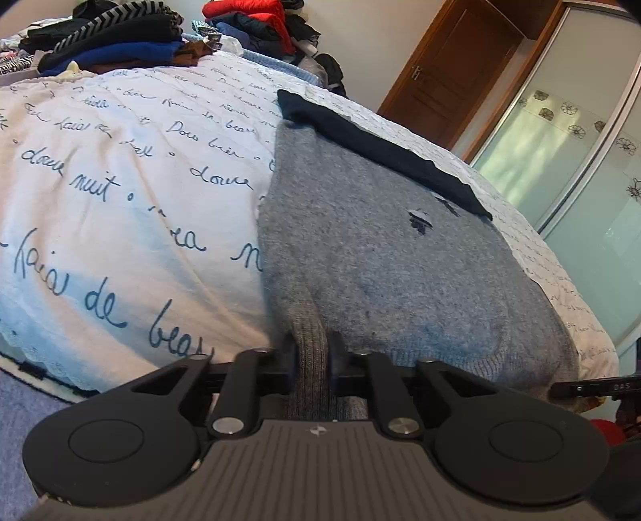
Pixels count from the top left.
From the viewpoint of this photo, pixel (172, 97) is 0.287 m away.
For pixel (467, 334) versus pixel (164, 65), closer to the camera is pixel (467, 334).
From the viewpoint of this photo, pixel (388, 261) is 0.223 m away.
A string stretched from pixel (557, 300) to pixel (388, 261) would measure 0.467 m.
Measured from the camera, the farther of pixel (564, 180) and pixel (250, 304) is pixel (564, 180).
